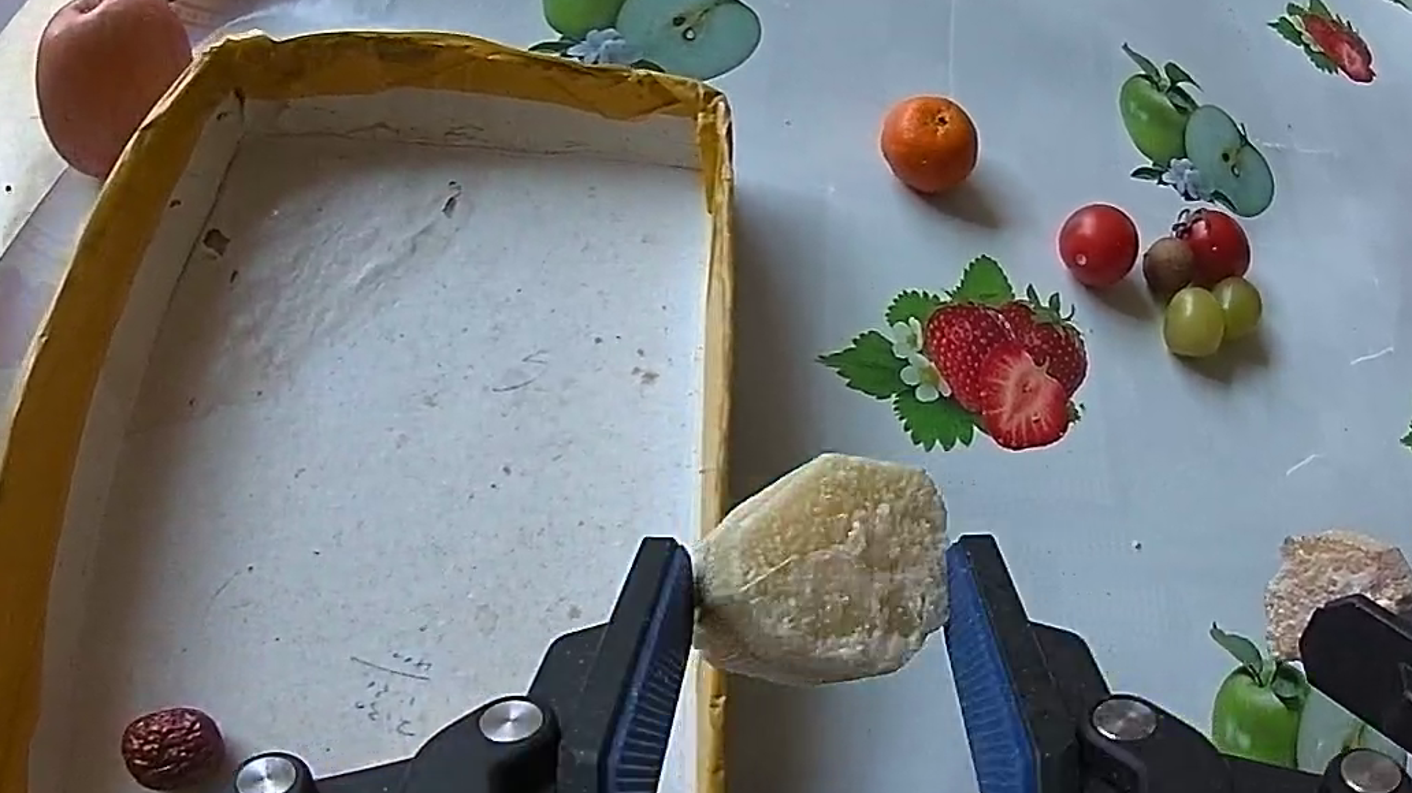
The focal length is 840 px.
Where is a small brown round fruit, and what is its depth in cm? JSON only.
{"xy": [175, 745], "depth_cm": 14.6}
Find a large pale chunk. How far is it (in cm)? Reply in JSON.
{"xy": [822, 579], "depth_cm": 11.3}
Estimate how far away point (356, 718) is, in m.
0.177
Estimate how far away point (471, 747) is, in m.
0.074
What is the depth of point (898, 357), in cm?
27.3
